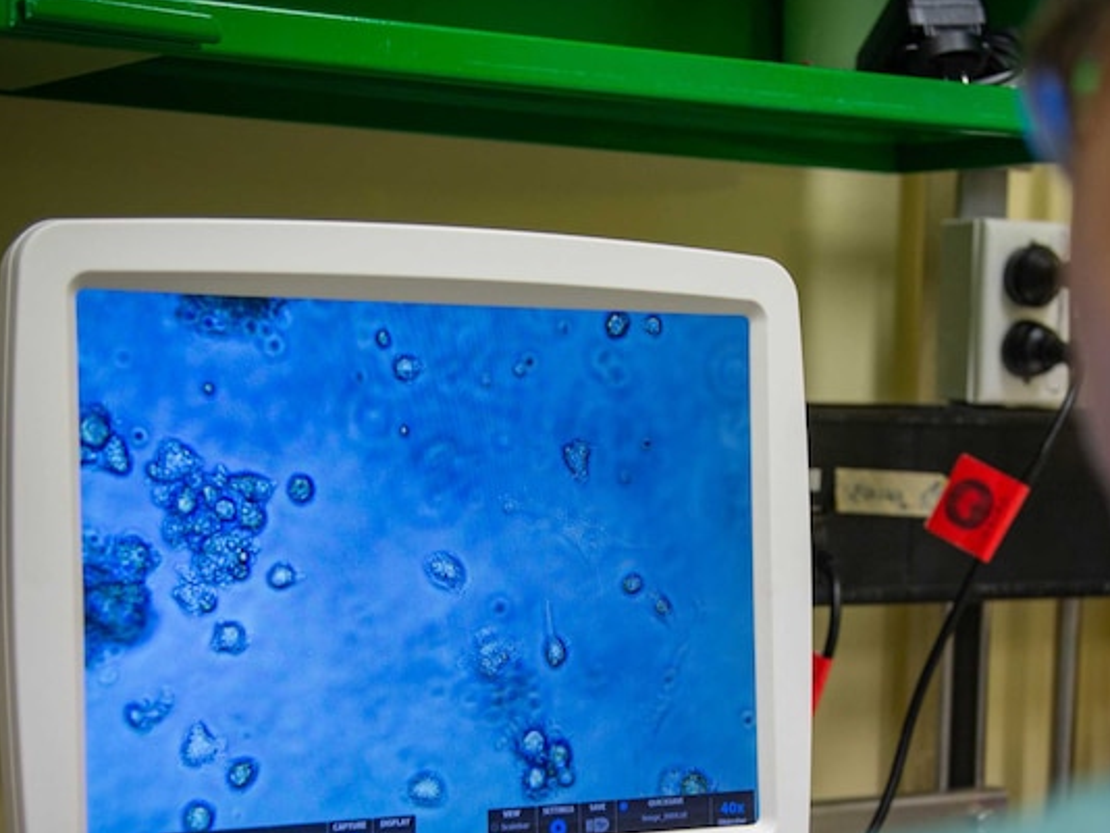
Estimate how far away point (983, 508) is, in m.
1.472
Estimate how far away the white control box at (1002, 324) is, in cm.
153.4
